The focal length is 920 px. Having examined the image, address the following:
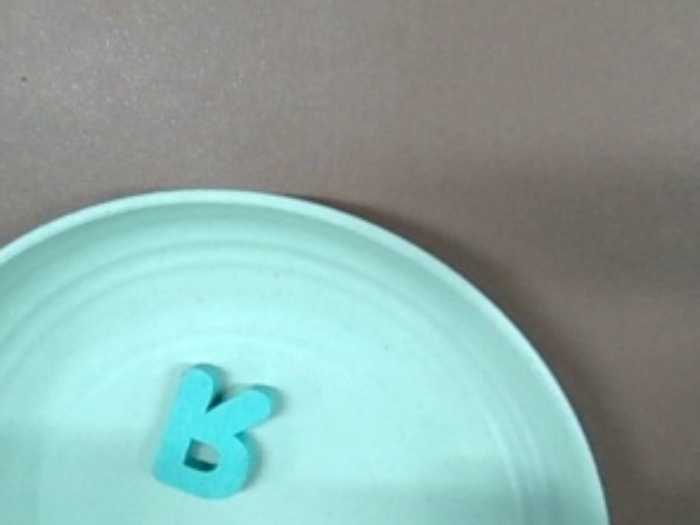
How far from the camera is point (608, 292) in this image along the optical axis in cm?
24.0

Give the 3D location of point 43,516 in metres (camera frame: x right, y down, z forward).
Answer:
(-0.088, 0.073, 0.254)

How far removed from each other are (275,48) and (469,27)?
0.049 metres

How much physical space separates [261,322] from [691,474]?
123 millimetres

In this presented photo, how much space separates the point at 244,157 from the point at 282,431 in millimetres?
73

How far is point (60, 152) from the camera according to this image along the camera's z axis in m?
0.247

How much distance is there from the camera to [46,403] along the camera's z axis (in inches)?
9.78

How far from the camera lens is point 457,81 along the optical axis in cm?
23.7

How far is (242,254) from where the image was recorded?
0.768 feet

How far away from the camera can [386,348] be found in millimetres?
238

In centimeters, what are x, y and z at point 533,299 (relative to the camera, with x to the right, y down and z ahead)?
(4.8, 1.0, 24.1)

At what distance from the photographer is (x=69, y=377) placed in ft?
0.811

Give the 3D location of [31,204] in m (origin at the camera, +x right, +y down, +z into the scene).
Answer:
(-0.086, -0.015, 0.250)

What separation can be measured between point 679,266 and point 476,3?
8.4 centimetres

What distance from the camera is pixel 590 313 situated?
9.47 inches

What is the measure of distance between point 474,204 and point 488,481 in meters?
0.073

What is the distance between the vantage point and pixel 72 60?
9.61 inches

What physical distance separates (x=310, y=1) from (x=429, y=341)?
90 millimetres
